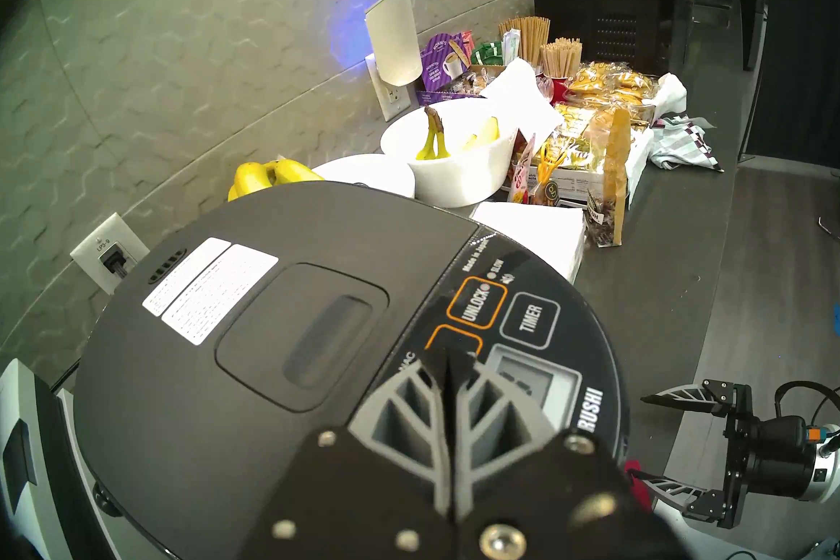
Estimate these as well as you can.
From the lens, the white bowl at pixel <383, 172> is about 0.49 m away.
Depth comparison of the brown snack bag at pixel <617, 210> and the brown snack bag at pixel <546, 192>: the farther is the brown snack bag at pixel <546, 192>.
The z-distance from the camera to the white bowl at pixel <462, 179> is 0.52 m.
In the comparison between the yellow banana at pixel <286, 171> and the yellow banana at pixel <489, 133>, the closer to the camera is the yellow banana at pixel <286, 171>.
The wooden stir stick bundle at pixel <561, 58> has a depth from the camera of 0.83 m.
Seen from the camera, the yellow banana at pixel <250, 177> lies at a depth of 0.39 m.
